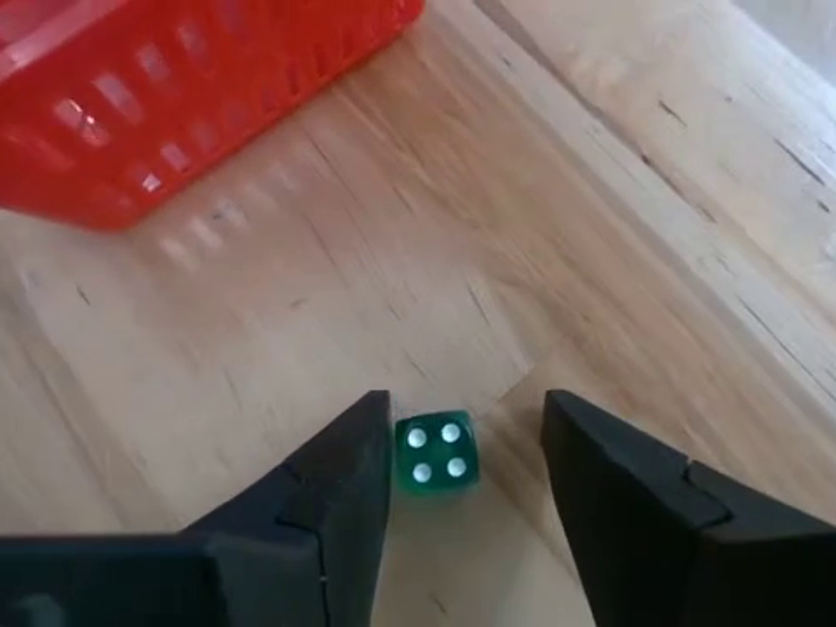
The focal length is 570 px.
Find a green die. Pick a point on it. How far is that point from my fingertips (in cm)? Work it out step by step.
Where the fingertips would meet: pixel (476, 408), depth: about 10.9 cm
Green die: pixel (432, 451), depth: about 9.7 cm
Ahead = object depth - fingertip depth = 9.7 - 10.9 = -1.2 cm
Right of the fingertips: about -0.9 cm
Down from the fingertips: about 0.6 cm
Distance = sqrt(ahead^2 + right^2 + down^2) = sqrt((-1.2)^2 + (-0.9)^2 + 0.6^2) = 1.6 cm
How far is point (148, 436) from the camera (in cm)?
10.9
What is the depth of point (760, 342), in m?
0.109
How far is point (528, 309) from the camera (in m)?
0.113
